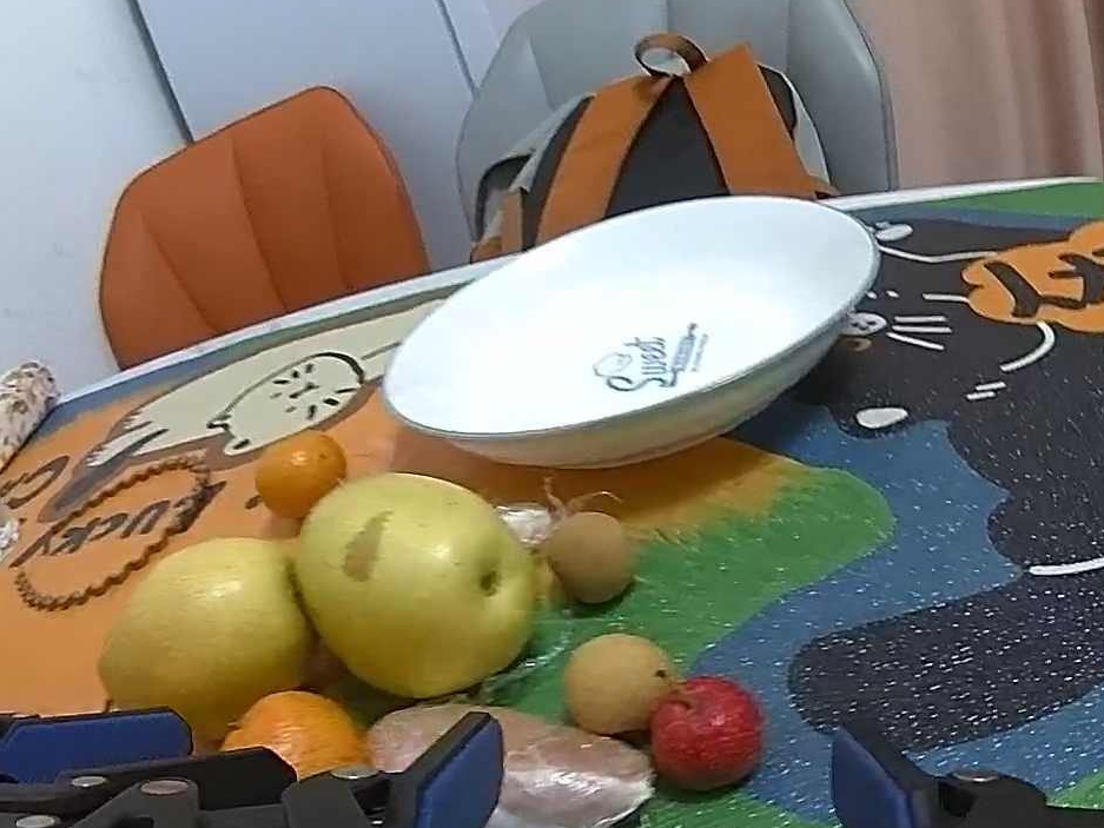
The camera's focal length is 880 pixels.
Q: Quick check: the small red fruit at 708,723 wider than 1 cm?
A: Yep.
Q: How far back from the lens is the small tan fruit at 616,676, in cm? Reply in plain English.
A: It's about 21.1 cm away.
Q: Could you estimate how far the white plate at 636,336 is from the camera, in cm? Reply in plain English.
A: Roughly 39.4 cm from the viewpoint.
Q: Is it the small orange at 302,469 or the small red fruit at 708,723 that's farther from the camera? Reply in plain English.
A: That would be the small orange.
